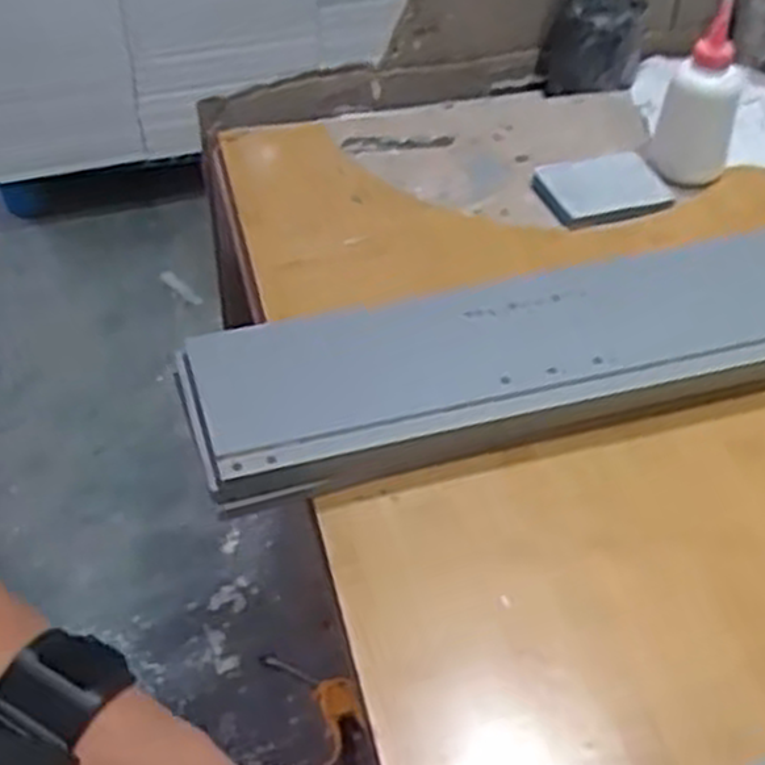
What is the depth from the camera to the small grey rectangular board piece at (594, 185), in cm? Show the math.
Edge pixels: (541, 200), (662, 180)
Real size parallel to the image plane ~ 10.0 cm
Apparent size = sqrt((662 - 541)**2 + (200 - 180)**2) = 123 px
Focal length ~ 1050 px
Distance from the camera = focal length * real size / apparent size = 1050 * 10.0 / 123 = 85.4 cm
